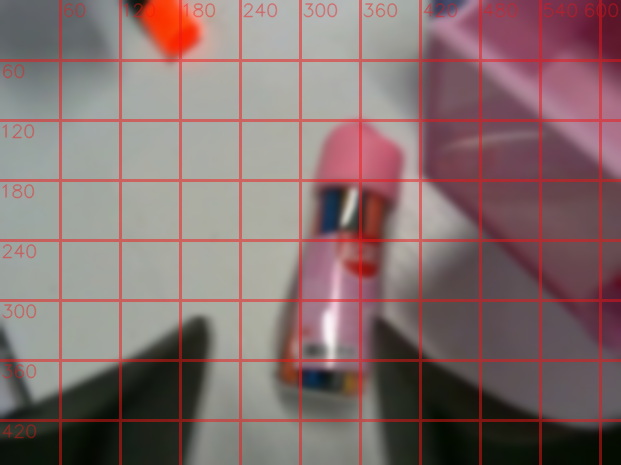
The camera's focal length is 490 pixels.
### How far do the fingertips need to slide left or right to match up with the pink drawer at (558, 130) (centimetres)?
right by 5.5 cm

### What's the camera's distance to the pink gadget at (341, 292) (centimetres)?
approx. 20.4 cm

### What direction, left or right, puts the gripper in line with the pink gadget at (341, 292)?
right

